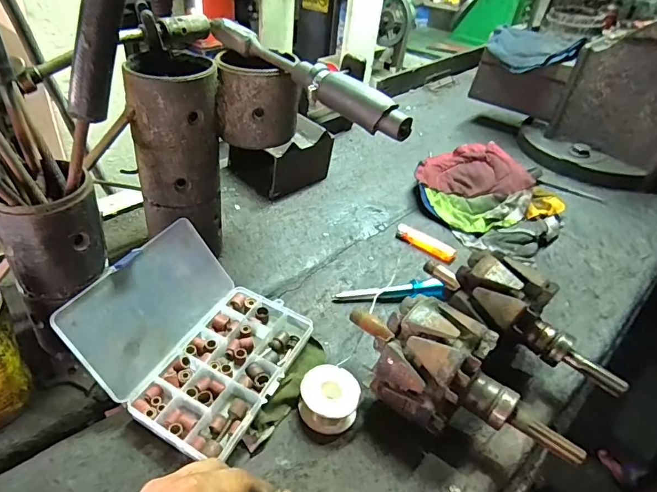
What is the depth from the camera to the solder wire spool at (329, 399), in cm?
41.0
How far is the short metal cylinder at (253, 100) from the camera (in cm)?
46.9
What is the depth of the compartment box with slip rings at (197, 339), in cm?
41.6
